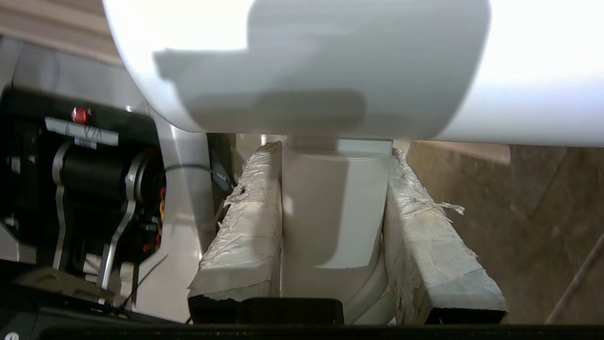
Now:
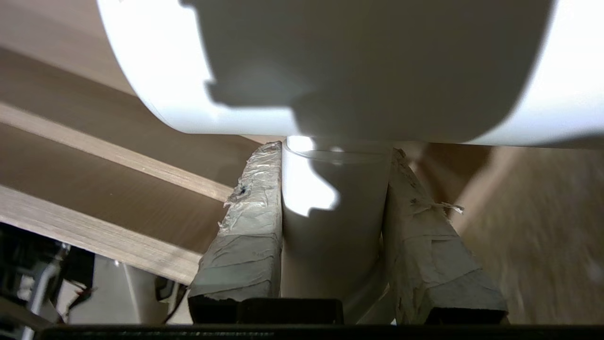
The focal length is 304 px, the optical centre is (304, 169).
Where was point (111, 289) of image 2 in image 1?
[175, 243]
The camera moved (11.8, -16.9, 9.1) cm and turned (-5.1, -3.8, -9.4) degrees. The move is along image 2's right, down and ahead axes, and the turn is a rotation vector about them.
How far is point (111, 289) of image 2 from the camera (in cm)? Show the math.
In image 1: (175, 243)
Lens distortion: small
Without the rotation = (175, 243) rotated by (5.1, 3.8, 9.4) degrees = (192, 194)
Shift in y = 194 - 289 = -95 px
Pixels from centre = 194 - 169 = 25 px
Depth = (focal length × move down - pixels from centre × move ahead) / shift = (304 × (-16.9) - 25 × 9.1) / (-95) = (-5137.6 - 227.5) / (-95) = -5365.1 / (-95) = 56.5 cm
